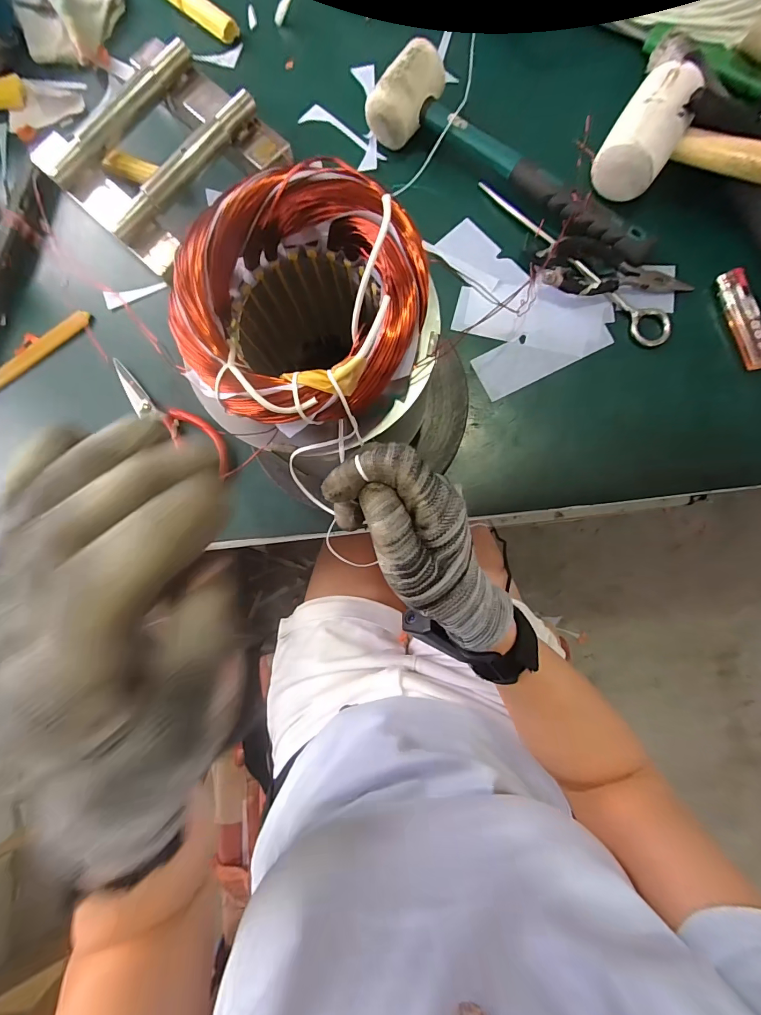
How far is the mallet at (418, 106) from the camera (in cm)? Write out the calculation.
Opposite edges: (398, 53), (639, 265)
Actual size ≈ 28.5 cm
Size in pixels = √((639 - 398)² + (265 - 53)²) = 321 px
Focal length ≈ 400 px
Distance = focal length · actual size / size in pixels = 400 · 28.5 / 321 = 35.5 cm
